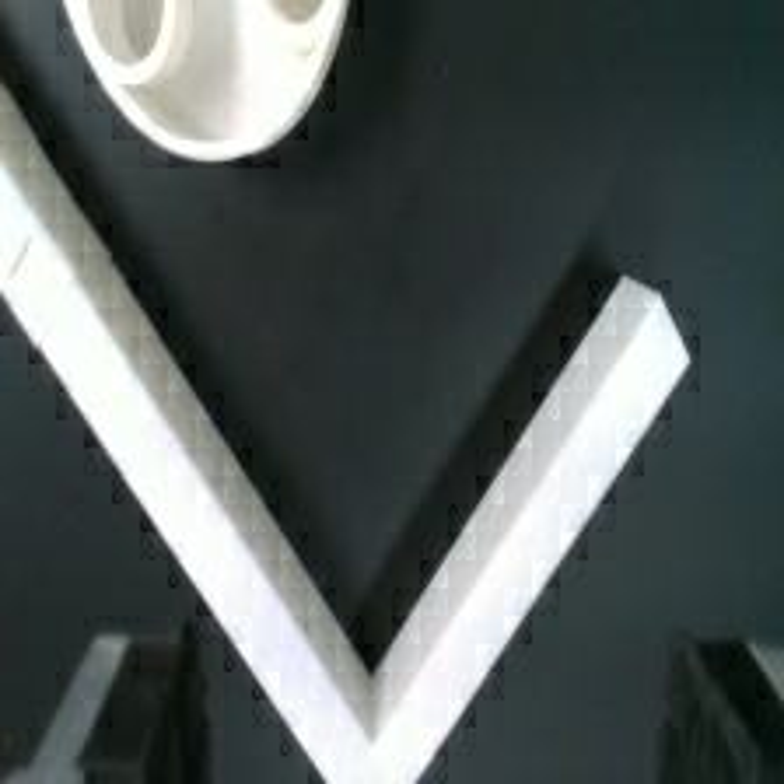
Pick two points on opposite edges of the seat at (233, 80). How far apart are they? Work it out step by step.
True size ≈ 7.5 cm
Opposite edges: (99, 80), (323, 80)
Apparent size = 323 - 99 = 224 px
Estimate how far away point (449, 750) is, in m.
0.264
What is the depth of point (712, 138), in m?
0.234
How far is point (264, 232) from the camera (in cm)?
22.6
